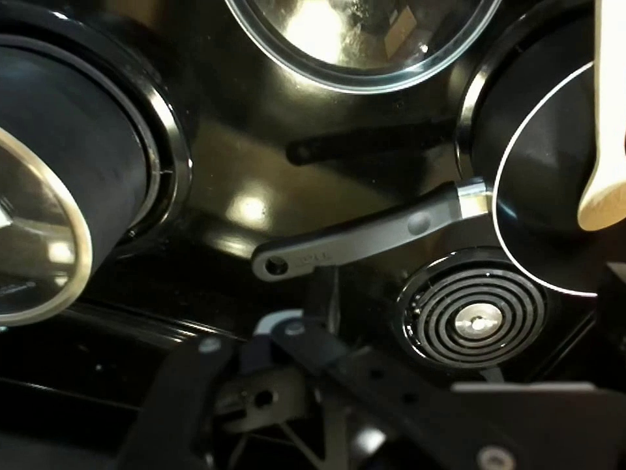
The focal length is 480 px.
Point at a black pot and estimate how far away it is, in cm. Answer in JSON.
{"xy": [51, 147], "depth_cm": 29.3}
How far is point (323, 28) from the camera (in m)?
0.36
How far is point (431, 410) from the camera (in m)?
0.08
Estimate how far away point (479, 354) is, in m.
0.56
